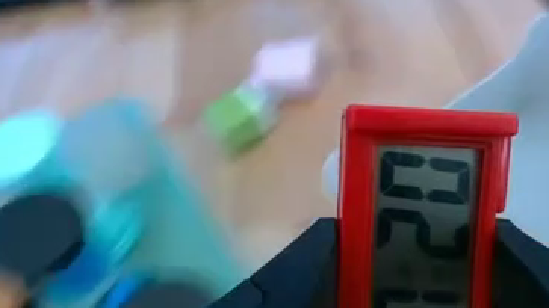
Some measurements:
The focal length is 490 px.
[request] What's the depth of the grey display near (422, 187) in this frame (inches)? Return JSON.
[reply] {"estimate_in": 3.7}
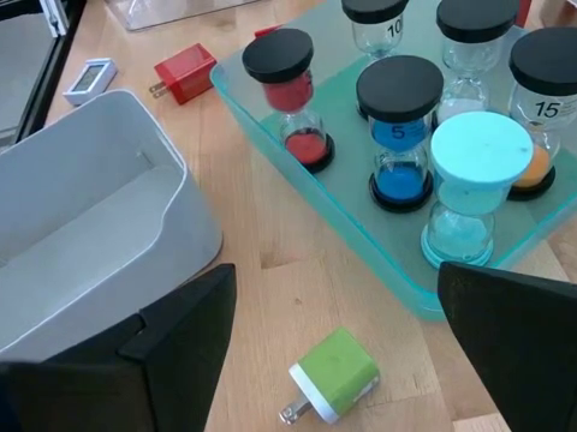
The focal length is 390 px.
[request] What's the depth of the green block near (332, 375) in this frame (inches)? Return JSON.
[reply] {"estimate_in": 7.8}
